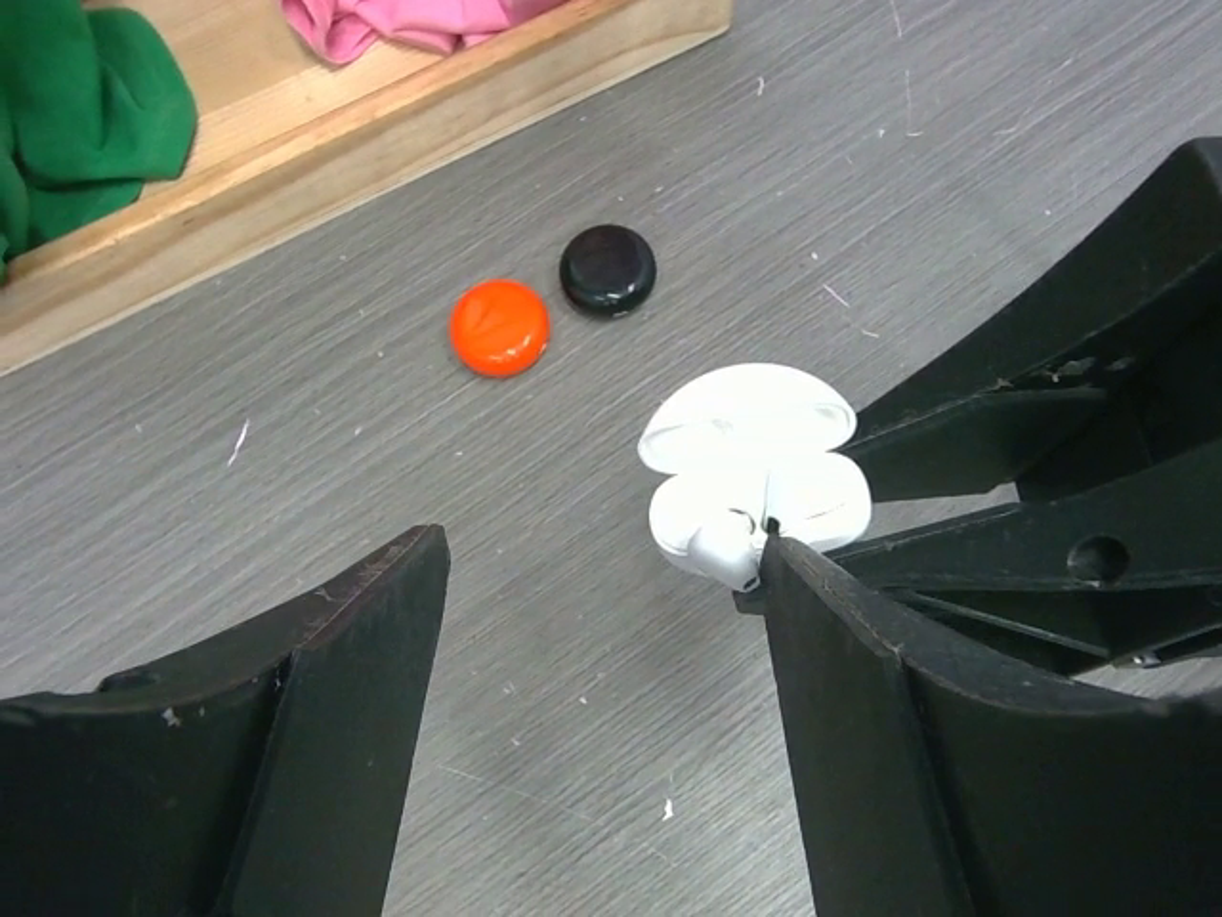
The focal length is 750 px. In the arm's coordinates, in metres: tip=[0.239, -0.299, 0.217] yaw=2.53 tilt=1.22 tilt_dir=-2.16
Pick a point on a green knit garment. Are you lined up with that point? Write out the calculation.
Green knit garment: at (100, 115)
Where the gripper would land if lowered vertically: (622, 646)
Error right in the picture ~ -0.292 m
Error up in the picture ~ 0.282 m
Picture right, in the arm's axes = (cos(yaw), sin(yaw)) = (cos(2.53), sin(2.53)) = (-0.819, 0.574)
Picture up, in the arm's axes = (-sin(yaw), cos(yaw)) = (-0.574, -0.819)
Move = error right * picture right + error up * picture up = -0.292 * (-0.819, 0.574) + 0.282 * (-0.574, -0.819) = (0.077, -0.399) m
Target = tip + move = (0.239, -0.299) + (0.077, -0.399) = (0.316, -0.698) m
Distance to move = sqrt(0.077**2 + (-0.399)**2) = 0.406 m
Lined up (within 0.02 m)? 0.406 >= 0.02, so no
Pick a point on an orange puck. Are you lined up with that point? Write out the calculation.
Orange puck: at (499, 323)
Where the gripper would land if lowered vertically: (622, 646)
Error right in the picture ~ -0.060 m
Error up in the picture ~ 0.148 m
Picture right, in the arm's axes = (cos(yaw), sin(yaw)) = (cos(2.53), sin(2.53)) = (-0.819, 0.574)
Picture up, in the arm's axes = (-sin(yaw), cos(yaw)) = (-0.574, -0.819)
Move = error right * picture right + error up * picture up = -0.060 * (-0.819, 0.574) + 0.148 * (-0.574, -0.819) = (-0.036, -0.156) m
Target = tip + move = (0.239, -0.299) + (-0.036, -0.156) = (0.203, -0.455) m
Distance to move = sqrt((-0.036)**2 + (-0.156)**2) = 0.160 m
Lined up (within 0.02 m)? 0.160 >= 0.02, so no
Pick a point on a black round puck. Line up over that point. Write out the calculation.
Black round puck: at (608, 268)
Where the gripper would land if lowered vertically: (622, 646)
Error right in the picture ~ -0.007 m
Error up in the picture ~ 0.179 m
Picture right, in the arm's axes = (cos(yaw), sin(yaw)) = (cos(2.53), sin(2.53)) = (-0.819, 0.574)
Picture up, in the arm's axes = (-sin(yaw), cos(yaw)) = (-0.574, -0.819)
Move = error right * picture right + error up * picture up = -0.007 * (-0.819, 0.574) + 0.179 * (-0.574, -0.819) = (-0.097, -0.151) m
Target = tip + move = (0.239, -0.299) + (-0.097, -0.151) = (0.142, -0.450) m
Distance to move = sqrt((-0.097)**2 + (-0.151)**2) = 0.179 m
Lined up already (within 0.02 m)? 0.179 >= 0.02, so no
